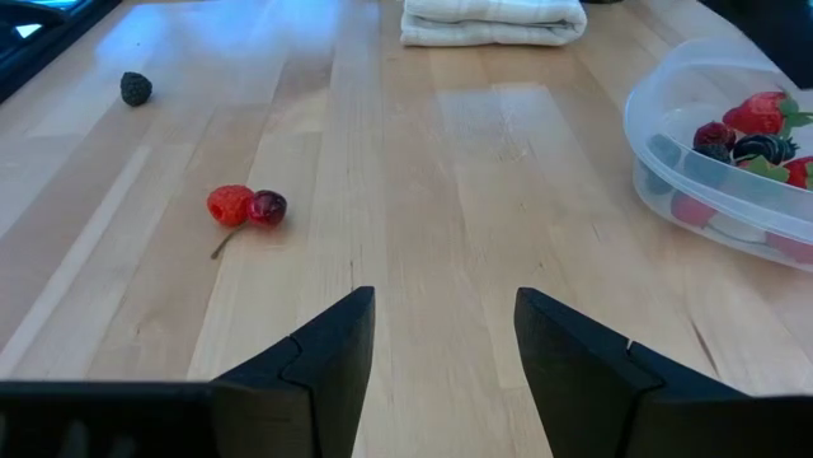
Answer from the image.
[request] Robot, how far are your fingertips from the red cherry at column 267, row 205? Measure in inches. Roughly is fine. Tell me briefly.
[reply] 6 inches from the fingertips.
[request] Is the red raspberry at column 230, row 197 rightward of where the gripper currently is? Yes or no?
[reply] No.
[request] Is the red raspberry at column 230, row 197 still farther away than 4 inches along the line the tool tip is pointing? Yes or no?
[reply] Yes.
